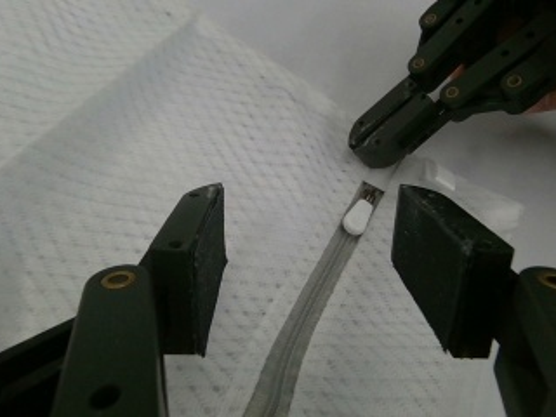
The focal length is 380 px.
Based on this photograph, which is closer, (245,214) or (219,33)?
(245,214)

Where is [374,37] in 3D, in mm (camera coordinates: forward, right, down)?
(237, 60, -108)

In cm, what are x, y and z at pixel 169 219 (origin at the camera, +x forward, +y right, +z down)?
(8.7, -2.5, 0.3)

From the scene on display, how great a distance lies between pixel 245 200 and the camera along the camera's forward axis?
0.168 m

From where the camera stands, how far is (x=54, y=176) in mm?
147

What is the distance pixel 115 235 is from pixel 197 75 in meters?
0.090

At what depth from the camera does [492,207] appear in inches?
7.31

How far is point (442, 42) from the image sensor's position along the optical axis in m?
0.169

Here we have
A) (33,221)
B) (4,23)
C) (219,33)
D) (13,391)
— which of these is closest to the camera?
(13,391)

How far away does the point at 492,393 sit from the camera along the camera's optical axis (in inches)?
6.50

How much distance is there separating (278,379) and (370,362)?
4.0cm

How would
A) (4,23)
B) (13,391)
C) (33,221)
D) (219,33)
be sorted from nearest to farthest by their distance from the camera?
(13,391), (33,221), (4,23), (219,33)

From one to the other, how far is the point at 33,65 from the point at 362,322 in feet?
0.596

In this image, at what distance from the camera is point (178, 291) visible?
76mm

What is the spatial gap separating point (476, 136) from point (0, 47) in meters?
0.252

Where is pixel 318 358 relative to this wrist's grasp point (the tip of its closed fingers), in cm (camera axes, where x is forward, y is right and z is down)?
(3.8, 0.8, 5.8)

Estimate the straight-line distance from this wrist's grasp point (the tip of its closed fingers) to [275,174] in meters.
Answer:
0.069

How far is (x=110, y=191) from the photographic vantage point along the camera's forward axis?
152 mm

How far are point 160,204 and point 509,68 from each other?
0.152 m

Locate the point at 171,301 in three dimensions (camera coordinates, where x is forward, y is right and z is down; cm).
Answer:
(7.7, -2.2, 1.9)

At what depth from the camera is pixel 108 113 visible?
6.48 inches

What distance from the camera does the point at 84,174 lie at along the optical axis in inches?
5.96

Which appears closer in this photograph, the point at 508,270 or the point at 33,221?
the point at 508,270

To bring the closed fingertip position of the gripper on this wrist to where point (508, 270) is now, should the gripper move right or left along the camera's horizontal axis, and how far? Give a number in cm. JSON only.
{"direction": "right", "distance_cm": 3.6}

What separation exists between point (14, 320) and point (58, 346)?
0.253 ft

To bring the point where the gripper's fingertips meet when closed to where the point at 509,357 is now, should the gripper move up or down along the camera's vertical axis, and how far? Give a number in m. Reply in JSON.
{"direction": "down", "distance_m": 0.026}

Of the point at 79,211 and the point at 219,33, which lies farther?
the point at 219,33
